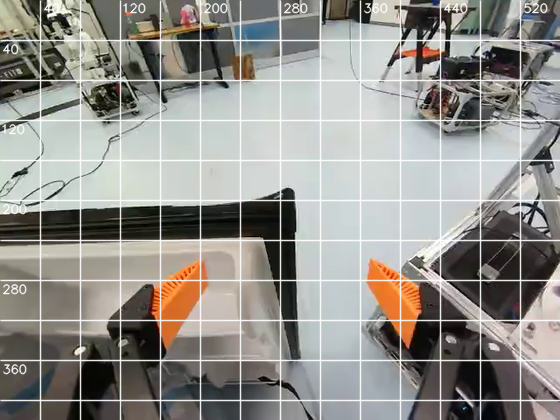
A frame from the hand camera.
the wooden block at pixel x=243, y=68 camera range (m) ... 3.07
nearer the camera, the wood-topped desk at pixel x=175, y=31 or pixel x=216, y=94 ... wood-topped desk at pixel x=175, y=31
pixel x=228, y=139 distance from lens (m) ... 1.98
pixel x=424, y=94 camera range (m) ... 2.30
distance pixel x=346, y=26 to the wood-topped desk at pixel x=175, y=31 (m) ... 6.37
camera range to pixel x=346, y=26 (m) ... 6.40
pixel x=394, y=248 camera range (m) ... 1.09
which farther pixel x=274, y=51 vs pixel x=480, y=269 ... pixel x=274, y=51
